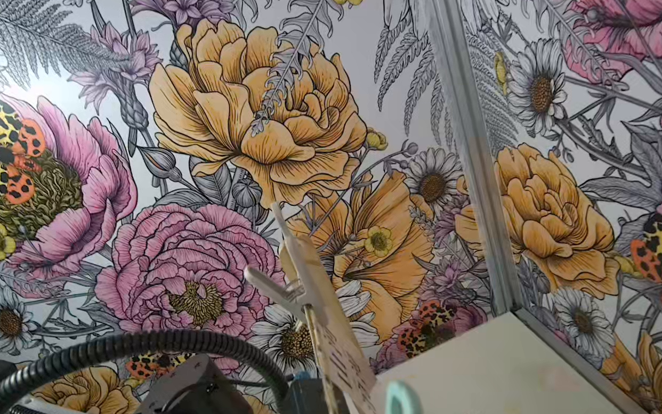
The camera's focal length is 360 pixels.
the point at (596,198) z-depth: 17.7 in.
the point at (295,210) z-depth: 26.0 in.
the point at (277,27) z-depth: 23.2 in.
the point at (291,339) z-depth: 28.6 in.
